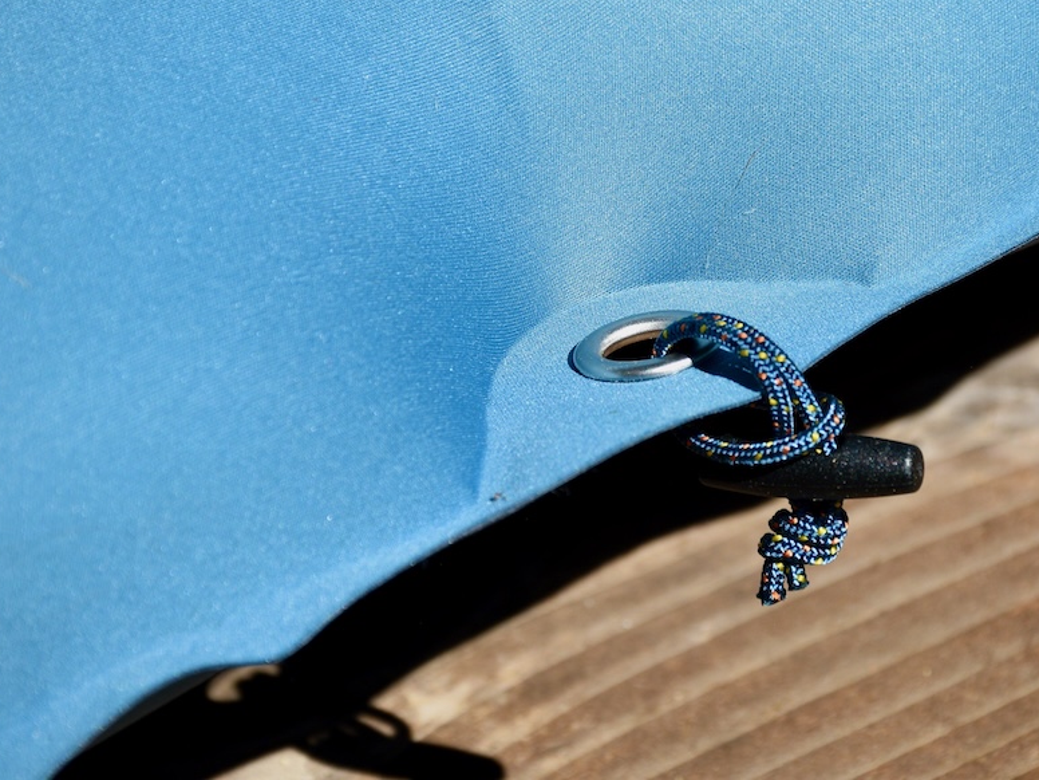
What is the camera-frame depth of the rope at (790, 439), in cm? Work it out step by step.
Edge pixels: (677, 319), (807, 585)
Actual span across the view ≈ 3.7 cm
Span in the image = sqrt((807 - 677)^2 + (585 - 319)^2) = 296 px
Focal length ≈ 6360 px
Distance = focal length * actual span / span in the image = 6360 * 3.7 / 296 = 79.5 cm
